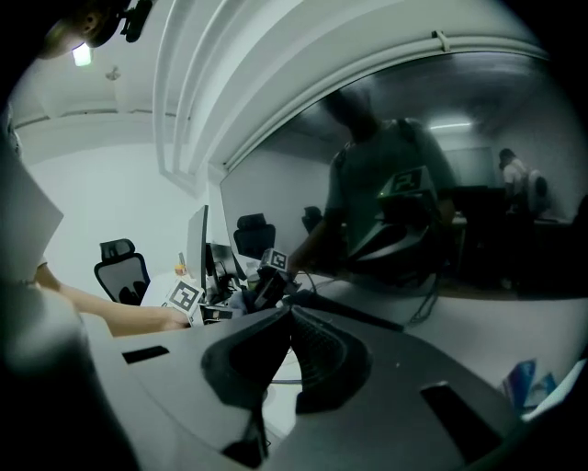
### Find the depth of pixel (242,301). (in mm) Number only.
349

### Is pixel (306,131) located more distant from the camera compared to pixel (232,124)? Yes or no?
No.

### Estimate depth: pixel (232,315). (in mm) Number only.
298

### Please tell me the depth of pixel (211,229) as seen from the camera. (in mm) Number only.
1179

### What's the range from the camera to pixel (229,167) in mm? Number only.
1239

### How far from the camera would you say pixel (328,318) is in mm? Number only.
86

